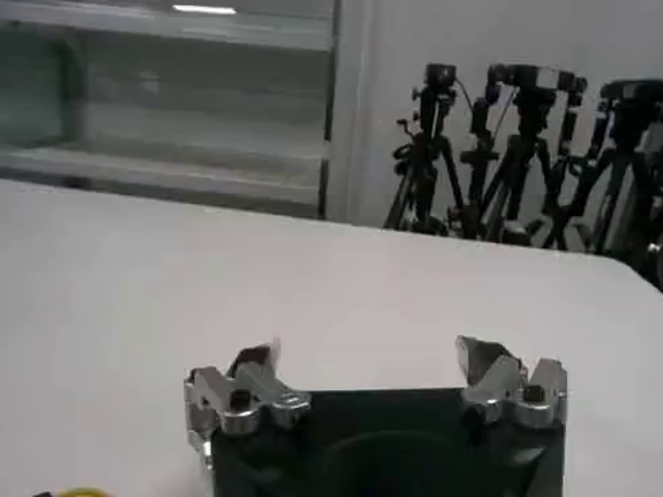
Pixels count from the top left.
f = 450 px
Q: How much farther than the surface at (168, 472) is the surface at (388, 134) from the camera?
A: 135.5 cm
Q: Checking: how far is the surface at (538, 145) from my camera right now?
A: 119.2 cm
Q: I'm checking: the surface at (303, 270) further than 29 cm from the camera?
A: yes
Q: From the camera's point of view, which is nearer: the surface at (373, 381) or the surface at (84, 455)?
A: the surface at (84, 455)
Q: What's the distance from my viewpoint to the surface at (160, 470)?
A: 23.8 cm
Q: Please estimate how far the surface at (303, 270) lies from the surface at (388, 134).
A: 119.2 cm
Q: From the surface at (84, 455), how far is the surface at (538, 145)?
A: 124.2 cm
